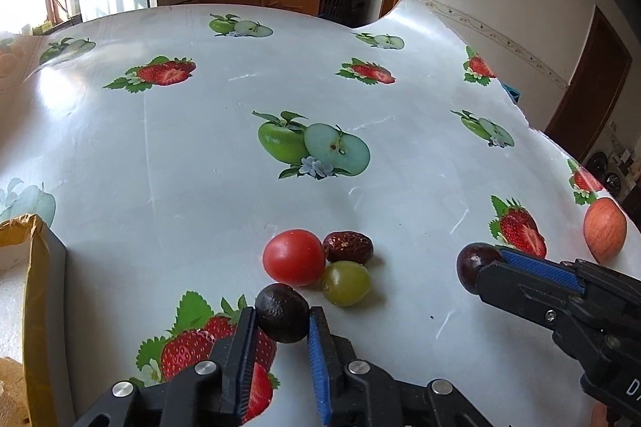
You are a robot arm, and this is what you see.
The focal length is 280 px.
<question>If y counts upward from the bottom of the image, does max(y of the green grape at column 345, row 281, y of the apple at column 345, row 151) equal the y of the green grape at column 345, row 281?</question>
<answer>no</answer>
<question>At a constant speed, which of the green grape at column 345, row 281 or the apple at column 345, row 151 would the camera reach later if heading straight for it?</question>
<answer>the apple</answer>
